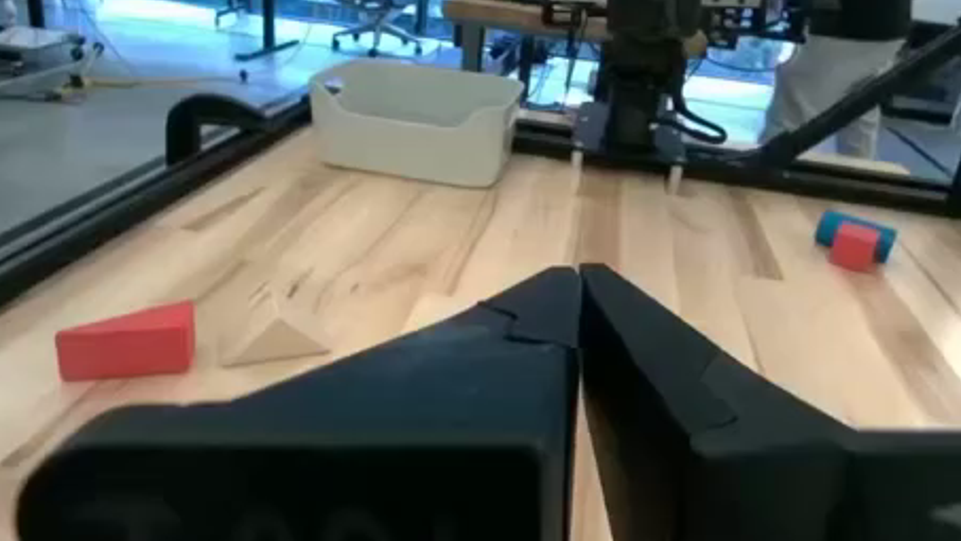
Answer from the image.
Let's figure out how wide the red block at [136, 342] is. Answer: 31 millimeters
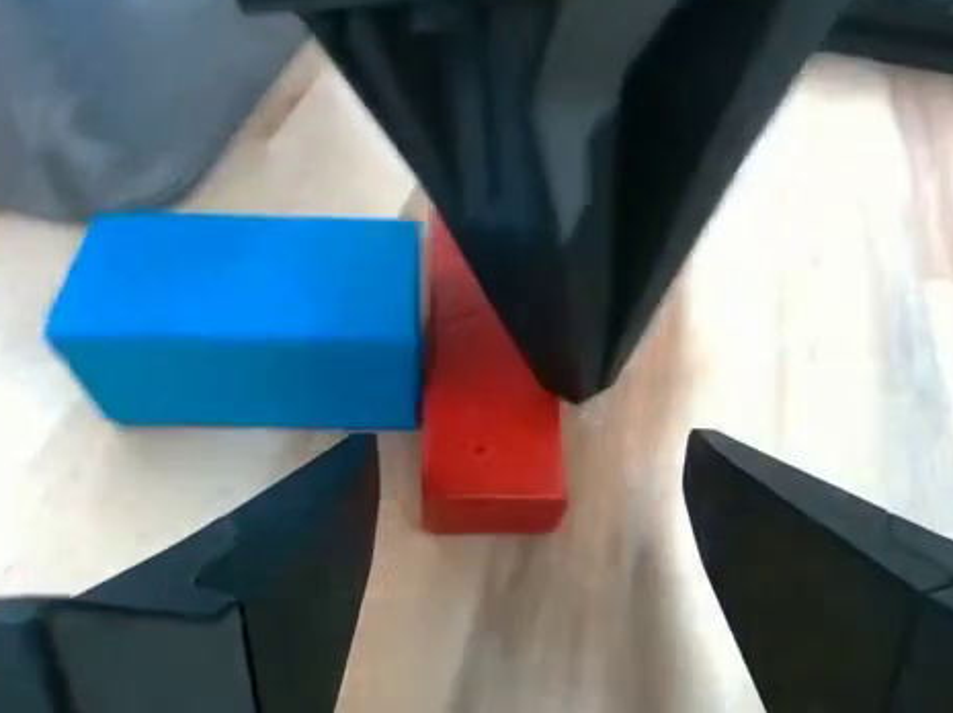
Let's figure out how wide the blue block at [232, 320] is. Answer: 39 millimeters
